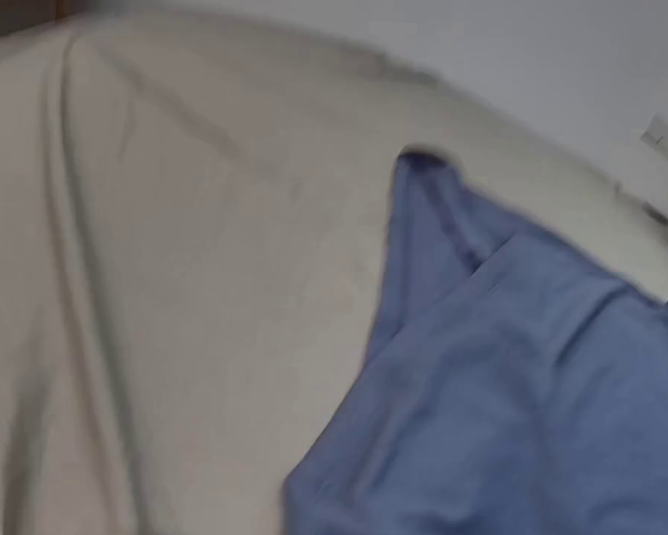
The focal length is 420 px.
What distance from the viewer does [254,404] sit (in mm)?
216

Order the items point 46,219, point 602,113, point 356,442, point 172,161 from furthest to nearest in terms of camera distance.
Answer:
point 602,113 > point 172,161 > point 46,219 > point 356,442

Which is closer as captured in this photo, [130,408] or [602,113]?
[130,408]

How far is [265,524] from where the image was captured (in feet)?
0.549

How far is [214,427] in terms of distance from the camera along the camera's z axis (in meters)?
0.197

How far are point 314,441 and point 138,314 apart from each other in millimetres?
130

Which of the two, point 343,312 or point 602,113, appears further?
point 602,113

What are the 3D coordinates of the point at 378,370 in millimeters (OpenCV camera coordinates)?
(29, 64, 262)

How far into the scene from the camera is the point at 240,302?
271 mm

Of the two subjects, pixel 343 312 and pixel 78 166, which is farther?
pixel 78 166

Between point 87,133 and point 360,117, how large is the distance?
426 mm

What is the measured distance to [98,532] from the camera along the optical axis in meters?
0.136

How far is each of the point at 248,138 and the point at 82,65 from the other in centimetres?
37.3

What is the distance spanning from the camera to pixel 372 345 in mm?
280

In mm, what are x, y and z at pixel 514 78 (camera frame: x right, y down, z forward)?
(584, -630, 1240)

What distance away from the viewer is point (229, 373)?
0.226m

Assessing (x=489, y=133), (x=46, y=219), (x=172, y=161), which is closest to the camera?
(x=46, y=219)

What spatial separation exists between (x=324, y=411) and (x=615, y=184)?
1.551m

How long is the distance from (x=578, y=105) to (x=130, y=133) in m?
1.366

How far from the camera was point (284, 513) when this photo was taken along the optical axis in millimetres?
175

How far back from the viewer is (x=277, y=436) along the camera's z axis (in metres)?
0.205

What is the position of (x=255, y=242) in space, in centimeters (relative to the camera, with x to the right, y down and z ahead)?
(-6.0, -2.0, 32.4)

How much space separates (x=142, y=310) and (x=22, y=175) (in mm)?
205
